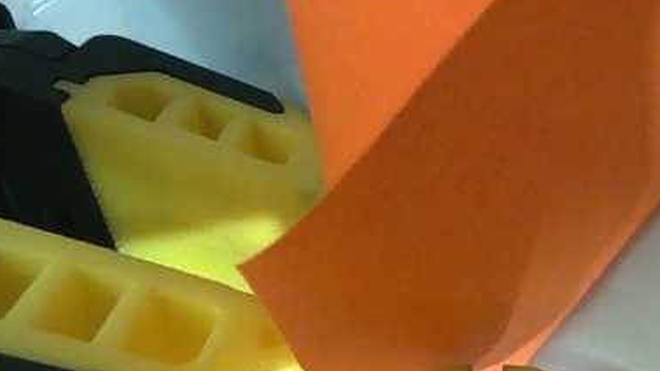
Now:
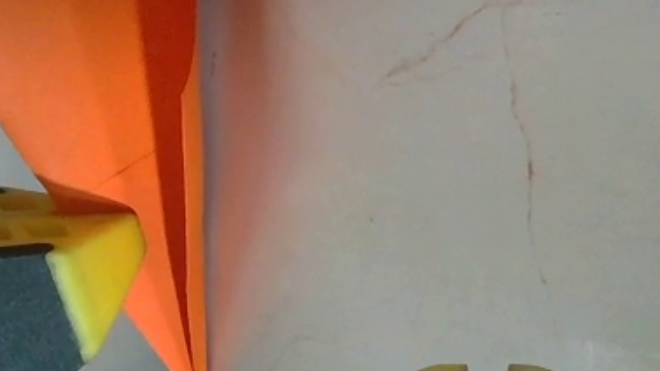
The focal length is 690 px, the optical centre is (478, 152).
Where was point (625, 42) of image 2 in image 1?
out of view
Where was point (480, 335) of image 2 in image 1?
out of view
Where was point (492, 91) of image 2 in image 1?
out of view
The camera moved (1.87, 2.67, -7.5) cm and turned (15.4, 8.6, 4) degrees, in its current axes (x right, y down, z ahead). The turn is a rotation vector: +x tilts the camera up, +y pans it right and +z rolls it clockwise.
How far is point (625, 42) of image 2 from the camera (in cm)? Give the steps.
In image 1: out of view, so can't triangulate
Depth by eye ~ 12.6 cm
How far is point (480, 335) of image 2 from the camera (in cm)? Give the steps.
In image 1: out of view, so can't triangulate
Depth by eye ~ 15.9 cm
